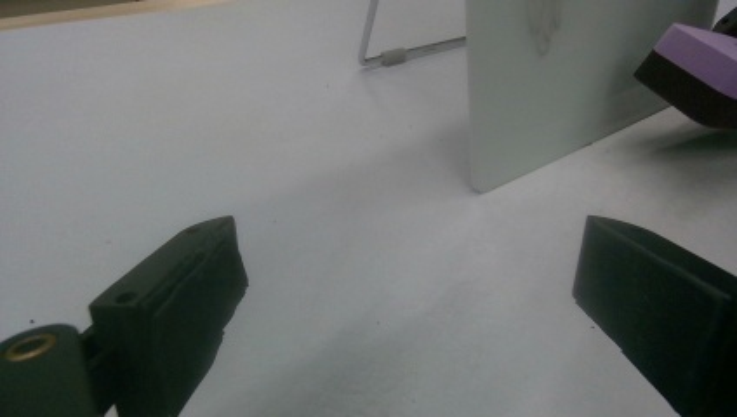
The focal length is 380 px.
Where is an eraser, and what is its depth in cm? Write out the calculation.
Location: (696, 72)
Edge pixels: (683, 112), (700, 29)
Apparent size = sqrt((700 - 683)^2 + (112 - 29)^2) = 85 px
Real size ≈ 3.9 cm
Distance from the camera = focal length * real size / apparent size = 380 * 3.9 / 85 = 17.4 cm
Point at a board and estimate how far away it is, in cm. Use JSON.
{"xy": [558, 89], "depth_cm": 19.7}
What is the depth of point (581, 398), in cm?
12.8
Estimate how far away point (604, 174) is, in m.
0.210
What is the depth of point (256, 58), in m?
0.290
